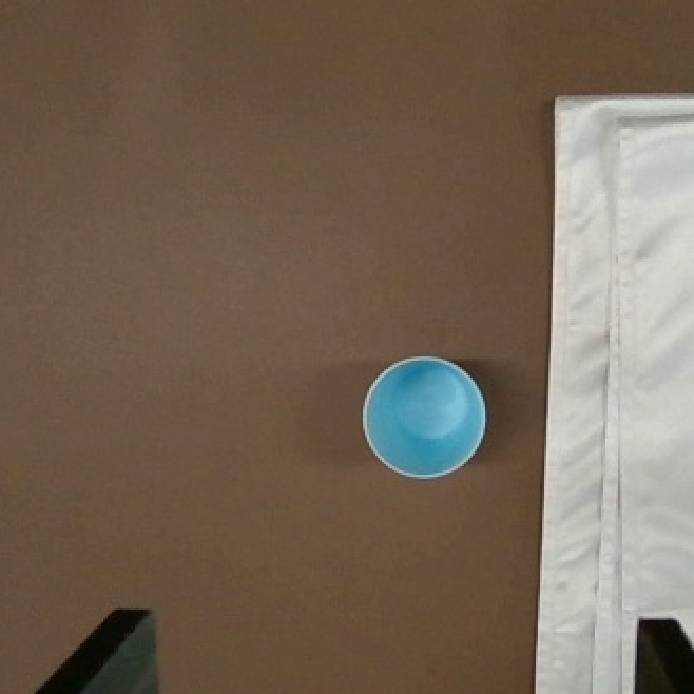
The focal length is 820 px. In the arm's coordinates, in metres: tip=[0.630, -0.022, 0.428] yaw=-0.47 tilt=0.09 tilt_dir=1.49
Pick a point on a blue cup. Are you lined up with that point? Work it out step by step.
Blue cup: pixel (422, 410)
Going straight down, the gripper lands at: (457, 428)
Gap right in the image ≈ -0.025 m
Gap up in the image ≈ 0.013 m
Image right, in the arm's axes = (cos(yaw), sin(yaw)) = (cos(-0.47), sin(-0.47)) = (0.892, -0.453)
Image up, in the arm's axes = (-sin(yaw), cos(yaw)) = (0.453, 0.892)
Move = gap right × image right + gap up × image up = -0.025 × (0.892, -0.453) + 0.013 × (0.453, 0.892) = (-0.016, 0.023) m
New position = tip + move = (0.630, -0.022) + (-0.016, 0.023) = (0.614, 0.001) m
Distance to move = √((-0.016)² + 0.023²) = 0.028 m
Lined up (within 0.02 m)? 0.028 ≥ 0.02, so no
